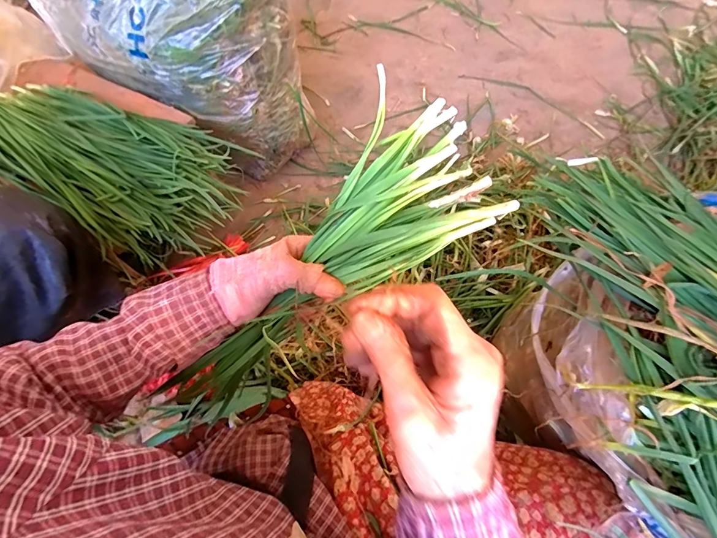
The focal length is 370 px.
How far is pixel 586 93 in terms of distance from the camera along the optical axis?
1159mm

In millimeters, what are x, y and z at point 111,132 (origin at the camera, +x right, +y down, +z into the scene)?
(-455, -251, 691)

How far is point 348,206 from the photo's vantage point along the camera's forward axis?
336mm

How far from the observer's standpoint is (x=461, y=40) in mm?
1291

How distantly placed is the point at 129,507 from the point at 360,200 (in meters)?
0.267

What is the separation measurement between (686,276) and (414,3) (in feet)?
4.696

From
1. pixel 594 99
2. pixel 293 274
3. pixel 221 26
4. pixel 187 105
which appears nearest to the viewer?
pixel 293 274

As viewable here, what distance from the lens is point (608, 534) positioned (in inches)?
12.21

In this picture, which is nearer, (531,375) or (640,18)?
(531,375)

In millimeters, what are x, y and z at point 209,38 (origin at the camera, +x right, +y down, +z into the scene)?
(-276, -427, 695)

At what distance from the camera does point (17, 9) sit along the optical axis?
0.875m

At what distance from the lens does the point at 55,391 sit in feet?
1.029

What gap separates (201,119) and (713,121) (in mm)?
1345

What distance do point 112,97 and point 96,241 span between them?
0.400 metres

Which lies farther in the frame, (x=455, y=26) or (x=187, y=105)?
(x=455, y=26)

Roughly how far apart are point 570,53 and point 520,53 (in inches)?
6.45

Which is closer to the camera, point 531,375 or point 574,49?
point 531,375

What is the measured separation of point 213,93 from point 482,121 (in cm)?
72.9

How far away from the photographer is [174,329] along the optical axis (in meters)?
0.336

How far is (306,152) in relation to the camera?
1079mm

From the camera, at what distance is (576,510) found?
358 mm

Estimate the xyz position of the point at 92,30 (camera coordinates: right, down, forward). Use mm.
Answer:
(-543, -485, 764)

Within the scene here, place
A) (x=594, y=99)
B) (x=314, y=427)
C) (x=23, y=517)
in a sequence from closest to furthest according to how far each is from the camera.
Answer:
1. (x=23, y=517)
2. (x=314, y=427)
3. (x=594, y=99)
